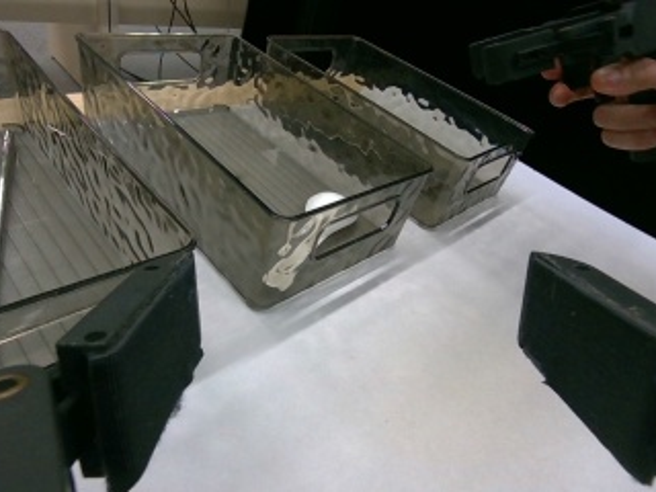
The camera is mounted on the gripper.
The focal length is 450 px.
Is the spot at (56, 267) nearer to the point the photo was taken from than the spot at (480, 46)? True or false?

True

Is the spot at (300, 302) located more distant from the camera compared to the spot at (267, 443)? True or false?

True

What's the distance from my viewpoint to the spot at (158, 224), in millimetres?

227 millimetres

For this image, is the spot at (138, 404) less than 40 millimetres away from the camera? True or false?

False

